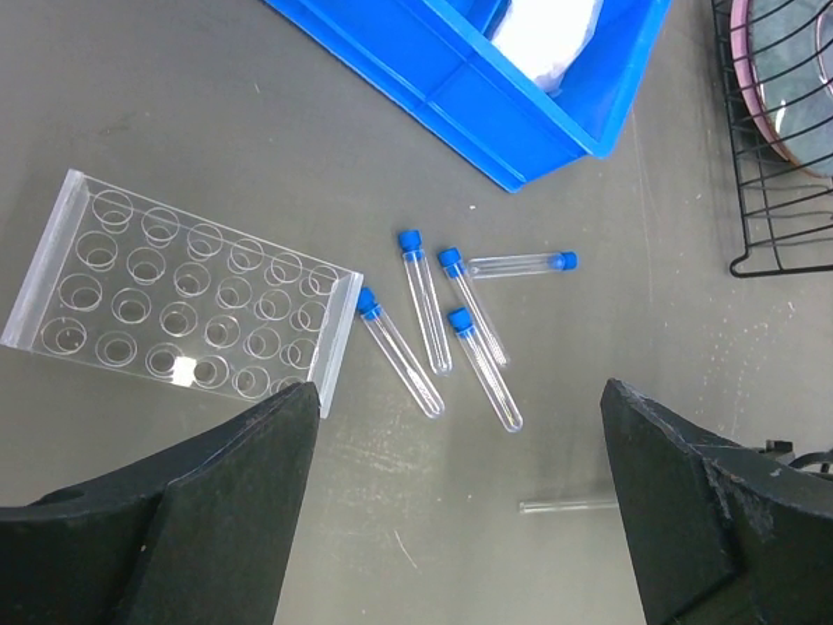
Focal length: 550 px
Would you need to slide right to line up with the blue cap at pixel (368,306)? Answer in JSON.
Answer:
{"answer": false}
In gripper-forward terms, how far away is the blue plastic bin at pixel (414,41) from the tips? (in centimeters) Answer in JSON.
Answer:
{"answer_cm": 21.5}
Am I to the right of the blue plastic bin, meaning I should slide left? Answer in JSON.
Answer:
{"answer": true}
